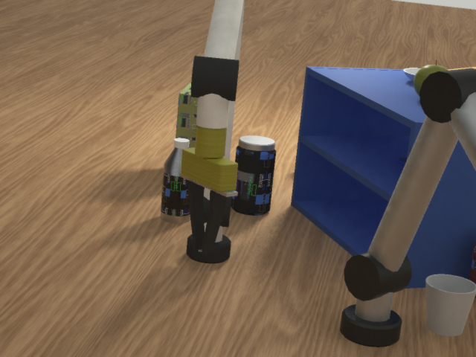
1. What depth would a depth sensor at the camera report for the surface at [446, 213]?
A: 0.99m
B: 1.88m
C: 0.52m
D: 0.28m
B
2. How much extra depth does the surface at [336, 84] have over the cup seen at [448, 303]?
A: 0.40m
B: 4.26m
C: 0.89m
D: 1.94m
A
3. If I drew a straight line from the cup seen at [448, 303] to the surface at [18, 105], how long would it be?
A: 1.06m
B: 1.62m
B
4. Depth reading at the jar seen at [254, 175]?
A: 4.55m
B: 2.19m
B
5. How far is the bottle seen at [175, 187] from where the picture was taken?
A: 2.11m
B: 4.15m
A
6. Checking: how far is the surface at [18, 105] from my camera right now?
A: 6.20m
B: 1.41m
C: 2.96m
C
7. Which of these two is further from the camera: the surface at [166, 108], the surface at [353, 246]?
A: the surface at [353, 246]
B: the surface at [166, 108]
B
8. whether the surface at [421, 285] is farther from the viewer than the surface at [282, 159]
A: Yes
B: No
B
